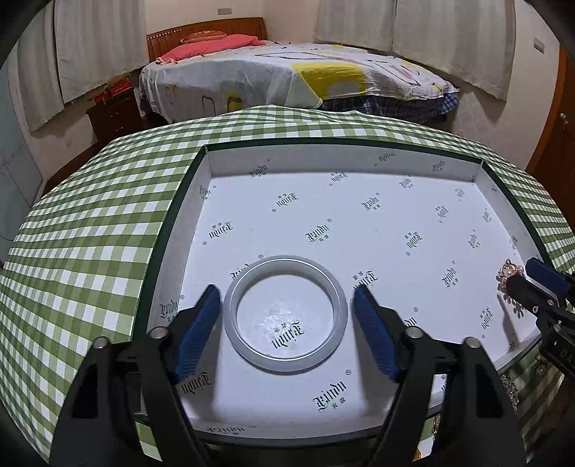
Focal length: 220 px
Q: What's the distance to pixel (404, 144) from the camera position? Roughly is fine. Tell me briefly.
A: The camera is separated from pixel (404, 144) by 19 centimetres.
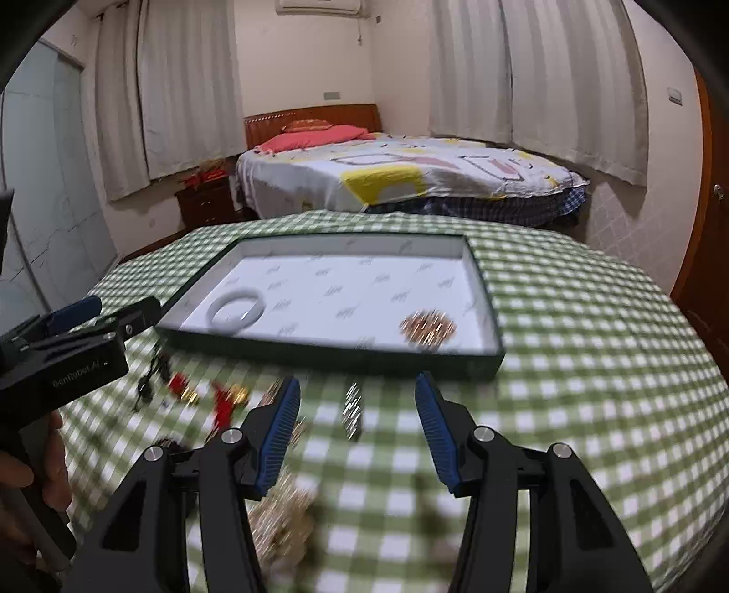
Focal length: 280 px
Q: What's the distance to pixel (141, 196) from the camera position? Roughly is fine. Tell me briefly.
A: The camera is separated from pixel (141, 196) by 178 centimetres.
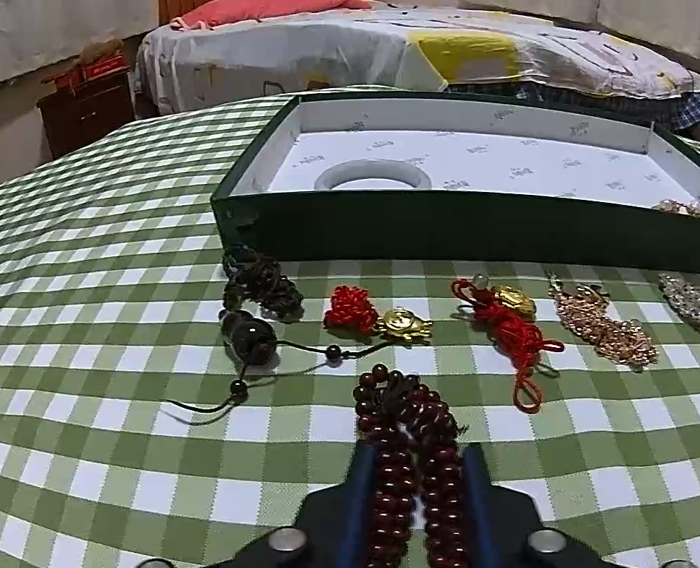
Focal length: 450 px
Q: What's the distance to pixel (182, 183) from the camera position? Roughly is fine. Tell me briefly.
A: The camera is separated from pixel (182, 183) by 31 centimetres.
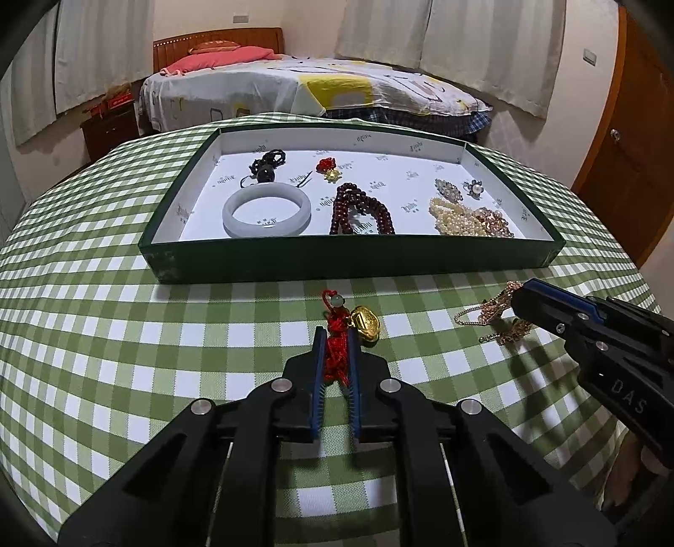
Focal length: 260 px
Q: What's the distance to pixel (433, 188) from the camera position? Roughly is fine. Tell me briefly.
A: The camera is separated from pixel (433, 188) by 26 centimetres.
